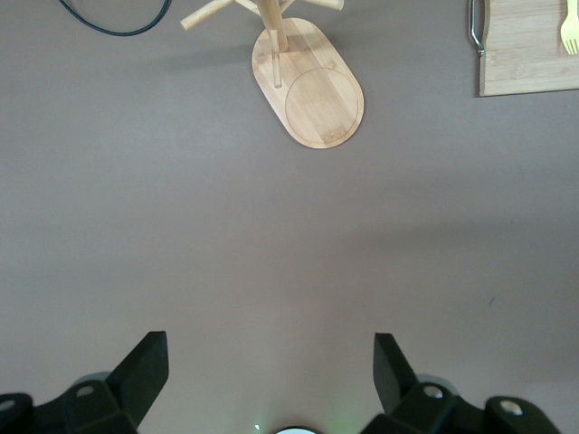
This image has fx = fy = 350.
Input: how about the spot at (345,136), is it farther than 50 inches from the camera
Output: No.
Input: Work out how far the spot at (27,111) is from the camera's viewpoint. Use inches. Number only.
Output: 23.9
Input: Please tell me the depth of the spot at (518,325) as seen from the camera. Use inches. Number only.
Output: 25.2
